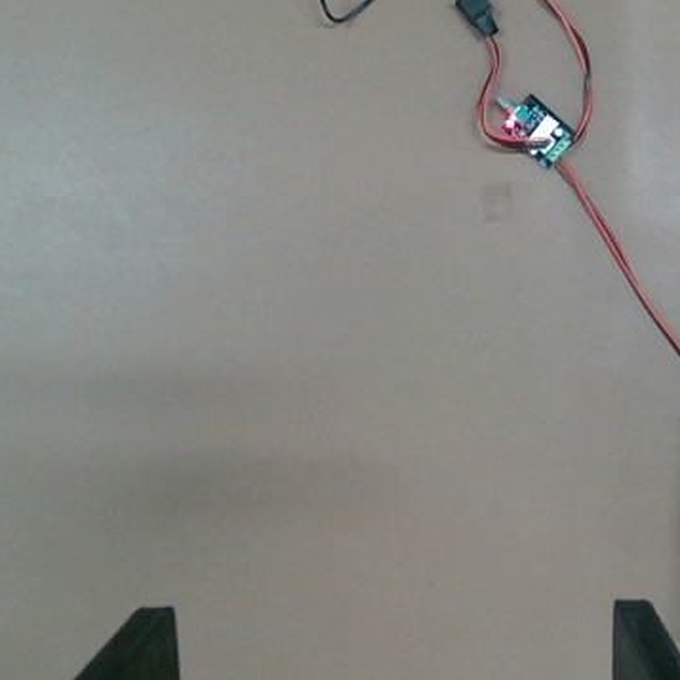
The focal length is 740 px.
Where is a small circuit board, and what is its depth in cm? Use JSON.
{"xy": [530, 122], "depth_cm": 55.9}
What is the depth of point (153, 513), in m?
0.60
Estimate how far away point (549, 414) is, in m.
0.59
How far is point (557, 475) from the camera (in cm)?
59.4
